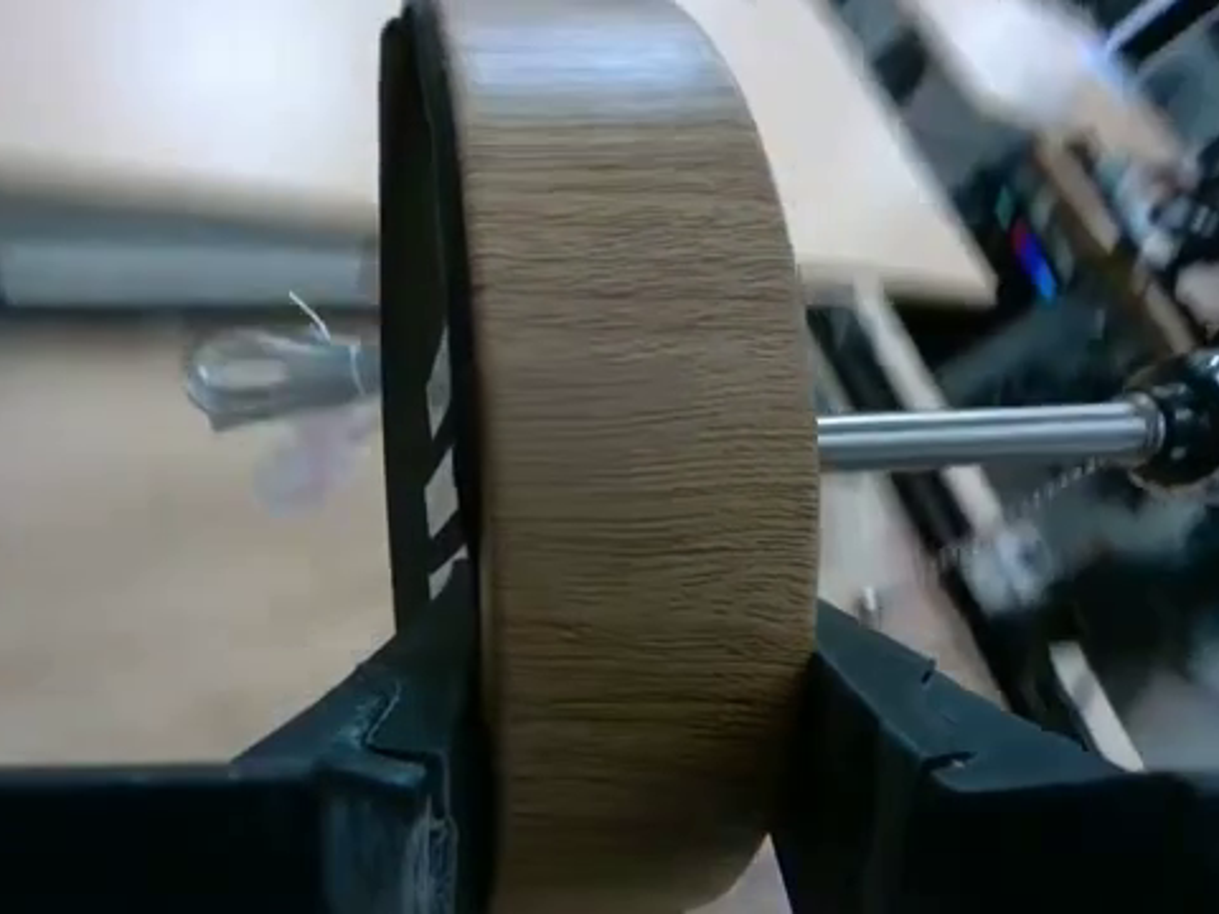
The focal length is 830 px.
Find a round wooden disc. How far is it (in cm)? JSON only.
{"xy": [572, 151], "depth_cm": 8.5}
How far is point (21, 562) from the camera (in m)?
0.384
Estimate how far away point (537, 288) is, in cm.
8.1
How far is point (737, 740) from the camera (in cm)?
8.0
